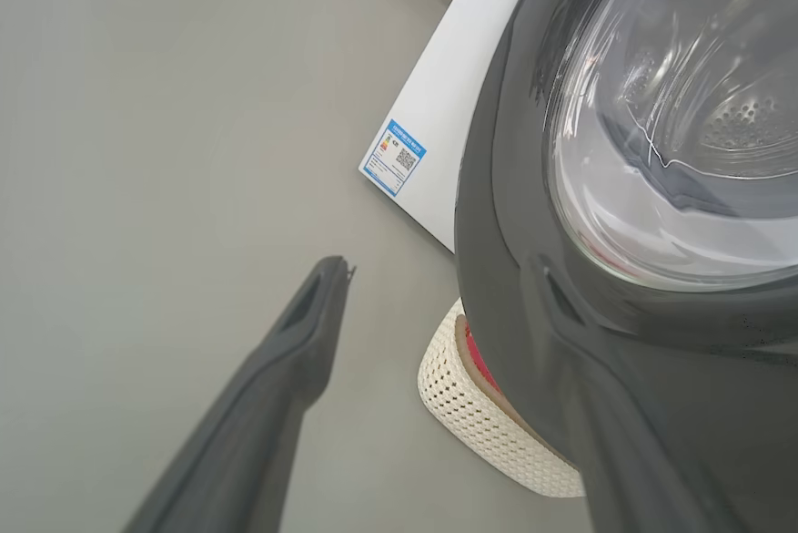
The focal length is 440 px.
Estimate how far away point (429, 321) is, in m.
0.632
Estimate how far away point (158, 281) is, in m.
0.461
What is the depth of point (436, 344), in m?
0.556
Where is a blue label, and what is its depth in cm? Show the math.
Position in the image: (395, 157)
Edge pixels: (374, 145), (412, 171)
Span in pixels = √((412 − 374)² + (171 − 145)²) = 46 px
Real span ≈ 6.4 cm
Distance = focal length × real span ÷ span in pixels = 440 × 6.4 ÷ 46 = 61.2 cm
